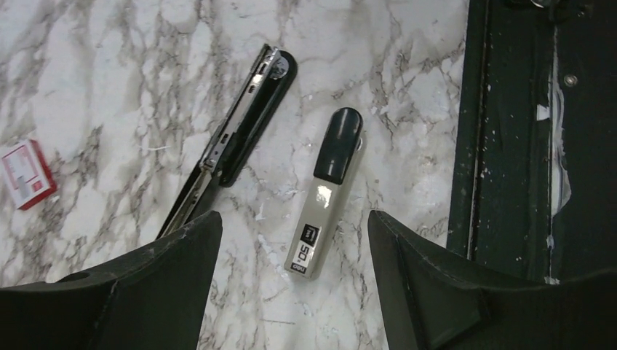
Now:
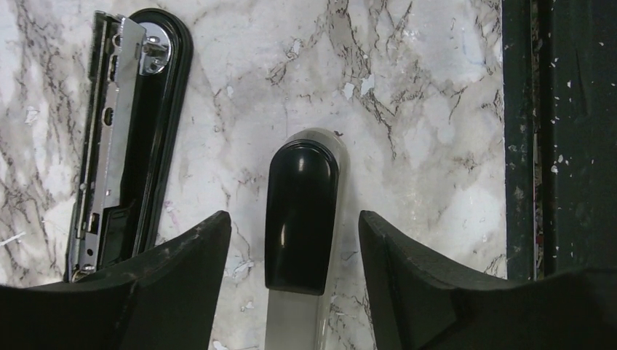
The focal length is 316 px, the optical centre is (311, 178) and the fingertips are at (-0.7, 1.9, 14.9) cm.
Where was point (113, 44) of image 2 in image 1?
[264, 59]
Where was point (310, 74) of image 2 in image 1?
[355, 98]
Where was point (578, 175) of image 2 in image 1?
[495, 181]
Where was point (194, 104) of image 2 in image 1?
[289, 99]
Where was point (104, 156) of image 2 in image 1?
[241, 107]
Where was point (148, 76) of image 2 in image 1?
[272, 79]
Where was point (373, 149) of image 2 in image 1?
[381, 142]
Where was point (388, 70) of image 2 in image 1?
[397, 105]
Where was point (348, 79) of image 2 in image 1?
[375, 104]
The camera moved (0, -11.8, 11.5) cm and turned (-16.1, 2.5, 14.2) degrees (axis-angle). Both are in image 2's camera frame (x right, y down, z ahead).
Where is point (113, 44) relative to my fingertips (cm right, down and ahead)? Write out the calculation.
In image 1: (264, 59)
Lens distortion: small
With the camera's turn undone = (264, 59) rotated by (16.1, -2.5, -14.2) degrees = (196, -38)
Shift in x = 196 − 113 = 83 px
Pixels from centre = 196 − 311 = -115 px
Depth = (focal length × move right − pixels from centre × move ahead) / shift = (316 × 0 − (-115) × 11.5) / 83 = (0 − (-1322.5)) / 83 = 1322.5 / 83 = 15.9 cm
Right of the camera = (x − centre x) × depth / focal length = (113 − 311) × 15.9 / 316 = -10.0 cm
Down from the camera = (y − centre y) × depth / focal length = (44 − 178) × 15.9 / 316 = -6.7 cm
From the fingertips = (right, down, depth) − fingertips = (-10.0, -6.7, 15.9) − (-0.7, 1.9, 14.9) = (-9.3, -8.6, 1.0) cm
Between the fingers? no
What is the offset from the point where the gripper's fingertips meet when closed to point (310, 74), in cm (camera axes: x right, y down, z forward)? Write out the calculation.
In image 1: (355, 98)
Lens distortion: small
With the camera's turn undone = (355, 98) rotated by (16.1, -2.5, -14.2) degrees = (310, -13)
Shift in y = -13 − 74 = -87 px
Pixels from centre = -13 − 178 = -191 px
Depth = (focal length × move down − pixels from centre × move ahead) / shift = (316 × (-11.8) − (-191) × 11.5) / (-87) = (-3728.8 − (-2196.5)) / (-87) = -1532.3 / (-87) = 17.6 cm
Right of the camera = (x − centre x) × depth / focal length = (310 − 311) × 17.6 / 316 = -0.1 cm
Down from the camera = (y − centre y) × depth / focal length = (74 − 178) × 17.6 / 316 = -5.8 cm
From the fingertips = (right, down, depth) − fingertips = (-0.1, -5.8, 17.6) − (-0.7, 1.9, 14.9) = (0.6, -7.7, 2.7) cm
Between the fingers? no
